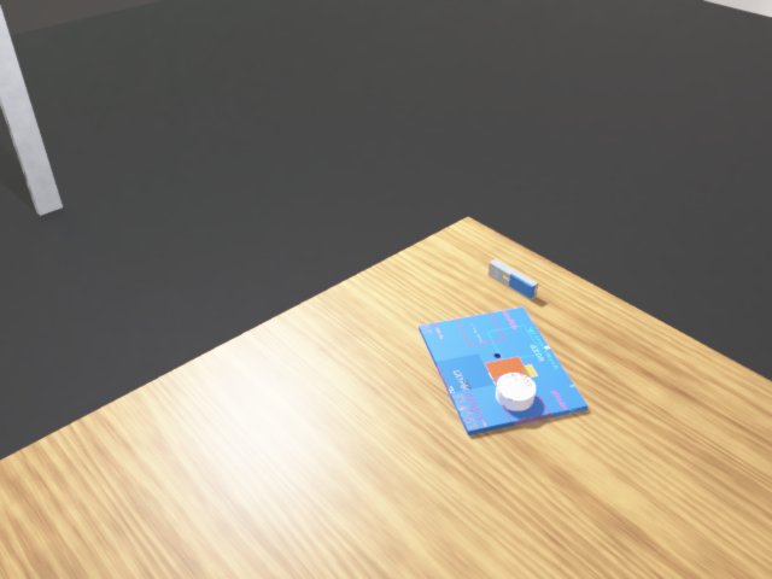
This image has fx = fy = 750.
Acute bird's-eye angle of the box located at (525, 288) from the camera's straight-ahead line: 42 degrees
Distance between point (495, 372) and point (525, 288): 18.2 cm
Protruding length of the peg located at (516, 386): 1.9 cm
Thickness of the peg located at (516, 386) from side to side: 4.9 cm
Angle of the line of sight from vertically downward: 52 degrees
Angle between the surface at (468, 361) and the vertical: 90 degrees
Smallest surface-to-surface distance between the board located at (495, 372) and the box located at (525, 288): 2.8 cm
